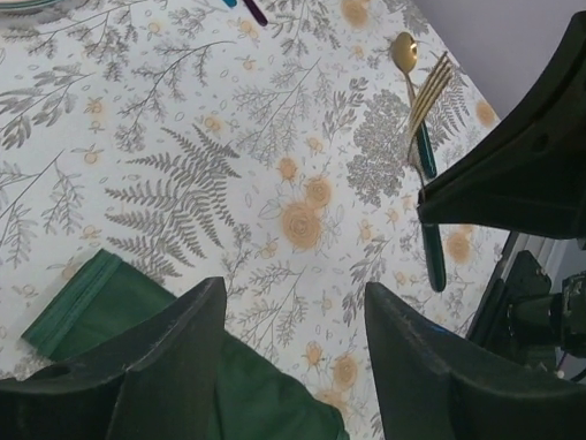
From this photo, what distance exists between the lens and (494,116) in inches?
25.19

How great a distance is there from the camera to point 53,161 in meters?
0.327

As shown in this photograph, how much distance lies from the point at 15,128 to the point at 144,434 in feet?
1.038

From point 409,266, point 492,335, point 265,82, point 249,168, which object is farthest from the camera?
point 492,335

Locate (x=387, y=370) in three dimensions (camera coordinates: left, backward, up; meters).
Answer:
(-0.023, -0.108, -0.037)

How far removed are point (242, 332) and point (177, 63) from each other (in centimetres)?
23.8

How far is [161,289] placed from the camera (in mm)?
329

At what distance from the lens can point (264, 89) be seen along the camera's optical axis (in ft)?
1.443

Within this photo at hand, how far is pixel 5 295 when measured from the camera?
0.291m

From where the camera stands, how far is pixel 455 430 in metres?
0.063

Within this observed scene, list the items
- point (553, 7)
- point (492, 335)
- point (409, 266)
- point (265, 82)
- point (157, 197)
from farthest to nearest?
1. point (553, 7)
2. point (492, 335)
3. point (409, 266)
4. point (265, 82)
5. point (157, 197)

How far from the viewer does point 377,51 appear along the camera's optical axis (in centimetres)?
53.9

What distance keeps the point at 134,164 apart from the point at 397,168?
288 millimetres

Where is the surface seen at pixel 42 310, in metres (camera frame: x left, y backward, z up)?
(0.168, -0.300, -0.061)

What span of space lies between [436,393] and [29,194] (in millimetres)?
321

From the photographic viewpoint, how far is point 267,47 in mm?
455

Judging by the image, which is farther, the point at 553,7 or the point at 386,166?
the point at 553,7

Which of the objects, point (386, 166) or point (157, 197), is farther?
point (386, 166)

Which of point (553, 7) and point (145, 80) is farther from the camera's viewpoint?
point (553, 7)

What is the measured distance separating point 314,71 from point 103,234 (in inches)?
10.83

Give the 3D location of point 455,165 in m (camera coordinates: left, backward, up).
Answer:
(-0.088, -0.245, 0.030)

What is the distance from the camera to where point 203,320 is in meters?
0.117

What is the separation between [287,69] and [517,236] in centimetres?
38.3
